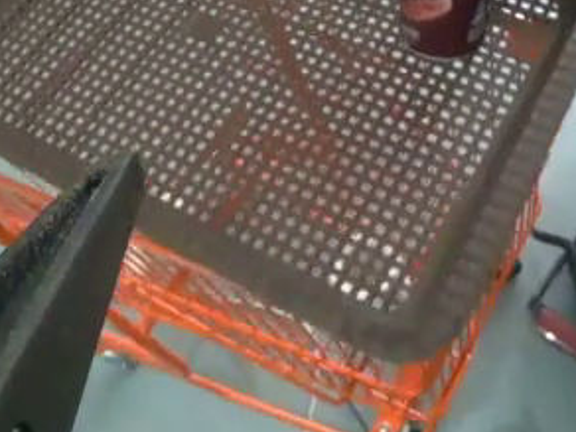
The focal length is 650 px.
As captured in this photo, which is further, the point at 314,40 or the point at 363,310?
the point at 314,40

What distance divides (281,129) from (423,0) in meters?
0.128

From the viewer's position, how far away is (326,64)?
1.552 ft

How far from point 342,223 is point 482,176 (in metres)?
0.096

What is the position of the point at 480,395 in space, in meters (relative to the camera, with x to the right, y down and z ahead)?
(0.325, 0.303, 1.064)

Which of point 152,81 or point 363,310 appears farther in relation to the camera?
point 152,81

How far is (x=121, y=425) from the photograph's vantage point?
3.714 feet

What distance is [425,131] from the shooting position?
433 millimetres

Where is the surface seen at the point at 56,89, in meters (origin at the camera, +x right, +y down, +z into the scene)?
(-0.173, -0.095, 0.500)

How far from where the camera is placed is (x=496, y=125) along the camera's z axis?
16.84 inches

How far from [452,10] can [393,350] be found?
0.231m

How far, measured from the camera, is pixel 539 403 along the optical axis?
1.041 meters

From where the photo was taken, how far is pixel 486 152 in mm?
419

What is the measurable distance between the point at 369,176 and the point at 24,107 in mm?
265

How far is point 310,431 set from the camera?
1.062 m

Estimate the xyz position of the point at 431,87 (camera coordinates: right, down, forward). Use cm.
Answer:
(10.1, -9.0, 44.9)

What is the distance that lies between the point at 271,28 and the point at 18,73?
19.8cm

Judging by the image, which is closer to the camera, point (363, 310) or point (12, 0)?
point (363, 310)

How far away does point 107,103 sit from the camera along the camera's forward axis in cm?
48.8

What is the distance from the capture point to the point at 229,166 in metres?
0.446

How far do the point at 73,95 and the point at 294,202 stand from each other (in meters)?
0.196
